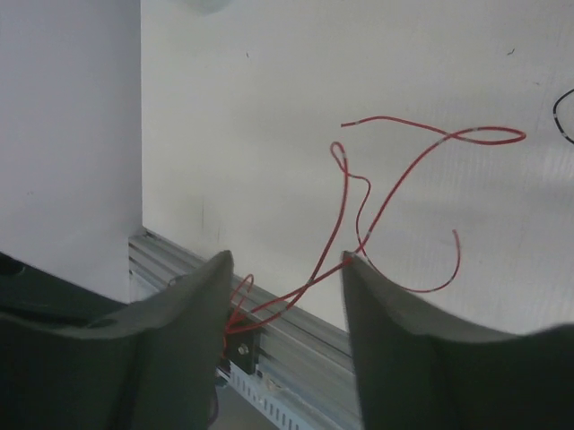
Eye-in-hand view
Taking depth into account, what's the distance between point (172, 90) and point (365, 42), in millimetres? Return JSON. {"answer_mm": 340}
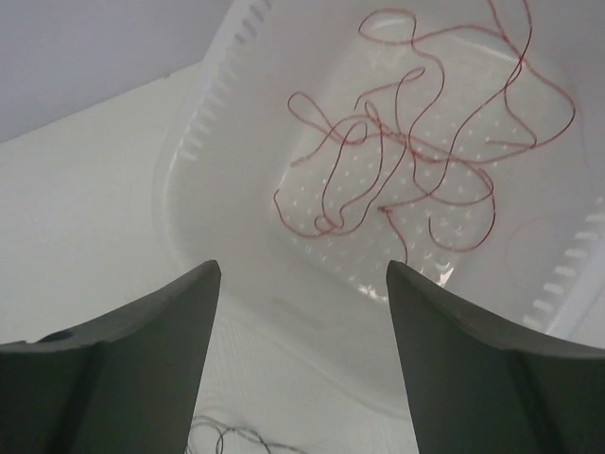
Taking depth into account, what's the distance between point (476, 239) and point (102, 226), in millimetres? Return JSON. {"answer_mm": 439}
